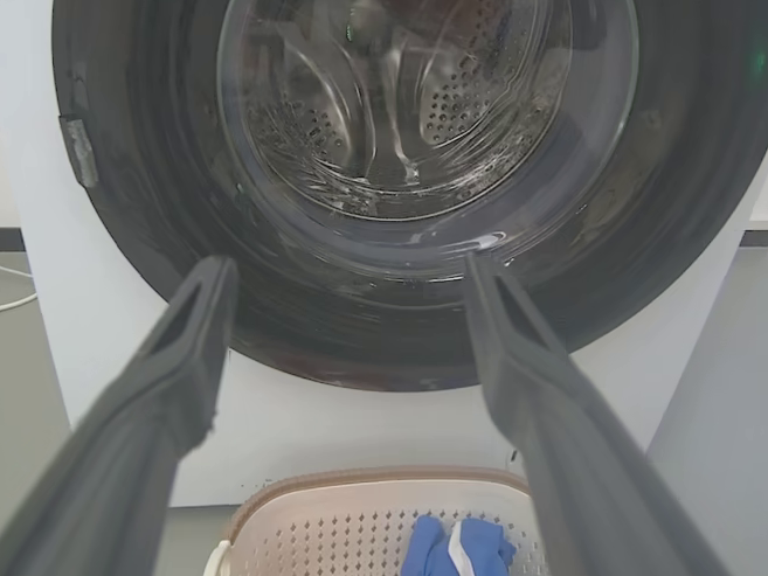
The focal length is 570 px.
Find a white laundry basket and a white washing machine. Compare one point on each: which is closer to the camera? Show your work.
White laundry basket: pixel (318, 532), depth: about 53.1 cm
White washing machine: pixel (381, 50), depth: about 44.0 cm
Compare the depths: 44.0 < 53.1
Closer: white washing machine
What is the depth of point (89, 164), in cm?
38.2
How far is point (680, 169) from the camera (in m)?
0.43
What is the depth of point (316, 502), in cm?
51.9
